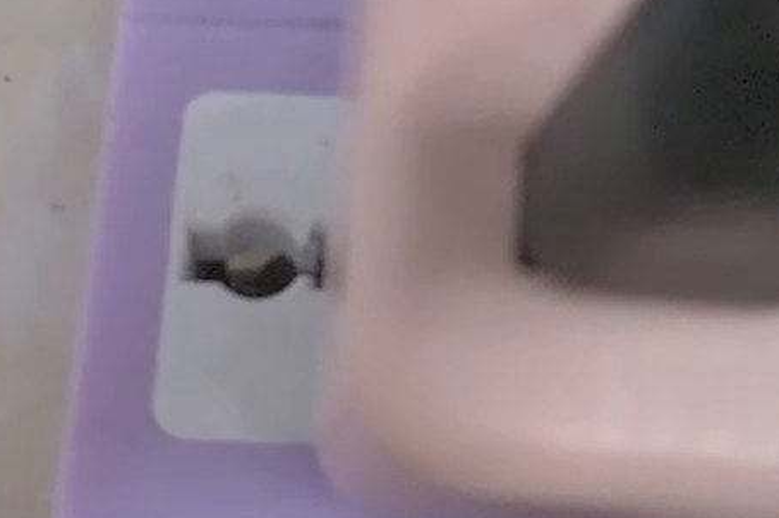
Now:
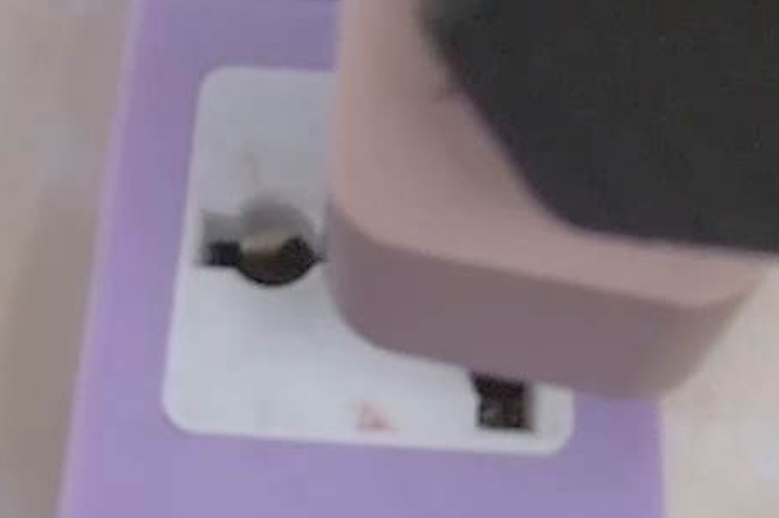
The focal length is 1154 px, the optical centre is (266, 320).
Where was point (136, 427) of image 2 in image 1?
moved
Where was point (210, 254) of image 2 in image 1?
moved
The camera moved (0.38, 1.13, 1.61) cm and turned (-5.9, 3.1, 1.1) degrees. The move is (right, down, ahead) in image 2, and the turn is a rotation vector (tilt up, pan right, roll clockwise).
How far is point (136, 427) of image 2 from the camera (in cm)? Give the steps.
Same point in image 1: it moved, so can't triangulate
Depth ≈ 8.8 cm
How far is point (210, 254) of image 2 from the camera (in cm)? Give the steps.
Same point in image 1: it moved, so can't triangulate
Depth ≈ 9.5 cm
